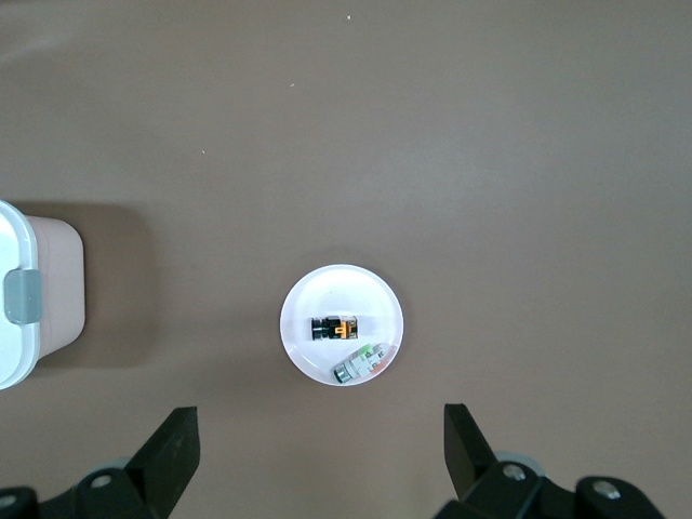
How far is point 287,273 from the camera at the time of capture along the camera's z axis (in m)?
0.642

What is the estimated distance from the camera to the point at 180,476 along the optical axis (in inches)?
5.24

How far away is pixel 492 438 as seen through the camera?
0.647m

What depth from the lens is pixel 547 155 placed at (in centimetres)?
62.0

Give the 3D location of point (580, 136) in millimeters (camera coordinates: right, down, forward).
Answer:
(344, -185, 617)

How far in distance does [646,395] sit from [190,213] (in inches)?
29.63

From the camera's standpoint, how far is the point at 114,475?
107 mm

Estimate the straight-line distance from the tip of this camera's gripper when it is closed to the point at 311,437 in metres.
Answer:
0.540

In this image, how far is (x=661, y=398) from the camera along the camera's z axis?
2.087 ft

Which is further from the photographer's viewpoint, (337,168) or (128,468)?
(337,168)

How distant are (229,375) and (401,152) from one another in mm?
433

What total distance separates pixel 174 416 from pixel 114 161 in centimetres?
61.7

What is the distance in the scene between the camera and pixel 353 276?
0.632 m

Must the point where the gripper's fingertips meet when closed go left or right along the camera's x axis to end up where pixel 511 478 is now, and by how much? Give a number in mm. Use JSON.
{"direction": "right", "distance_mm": 51}

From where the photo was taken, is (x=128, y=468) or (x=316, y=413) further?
(x=316, y=413)

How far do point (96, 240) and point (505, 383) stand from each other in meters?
0.671

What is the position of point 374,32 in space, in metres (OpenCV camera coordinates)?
(0.039, -0.338, 0.616)

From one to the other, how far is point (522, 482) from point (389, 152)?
569 millimetres

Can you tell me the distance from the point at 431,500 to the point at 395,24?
73.2 centimetres

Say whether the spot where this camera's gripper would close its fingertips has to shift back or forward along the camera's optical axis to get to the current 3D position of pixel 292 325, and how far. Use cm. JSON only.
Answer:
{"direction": "forward", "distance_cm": 47.7}

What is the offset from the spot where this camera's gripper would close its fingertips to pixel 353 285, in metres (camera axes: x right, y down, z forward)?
(0.018, -0.022, 0.473)

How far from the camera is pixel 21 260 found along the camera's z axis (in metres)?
0.493

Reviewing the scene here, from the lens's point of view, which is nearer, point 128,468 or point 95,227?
point 128,468

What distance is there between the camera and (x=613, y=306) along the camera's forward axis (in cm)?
63.0

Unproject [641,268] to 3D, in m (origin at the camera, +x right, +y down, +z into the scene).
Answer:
(0.443, 0.011, 0.625)
